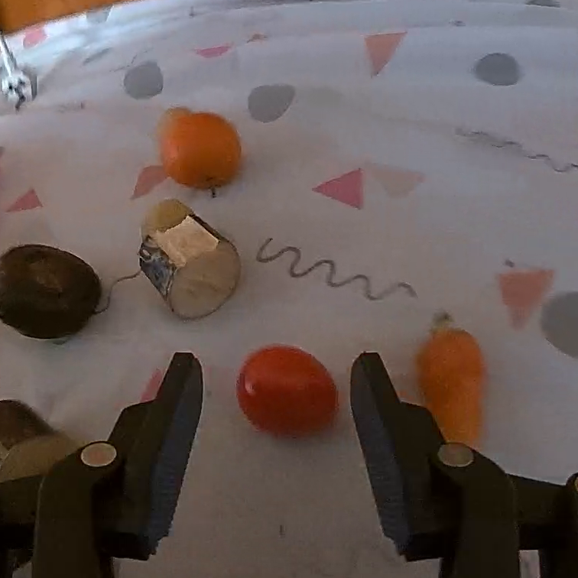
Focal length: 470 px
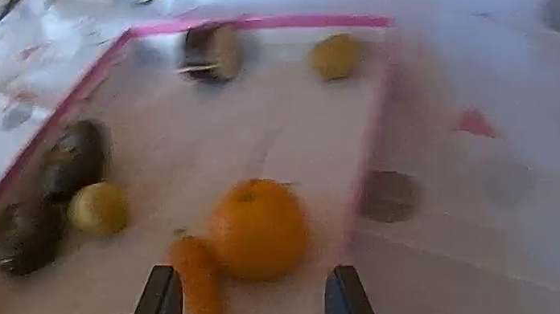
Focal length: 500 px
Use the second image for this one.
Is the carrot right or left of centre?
left

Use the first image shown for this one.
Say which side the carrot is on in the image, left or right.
right

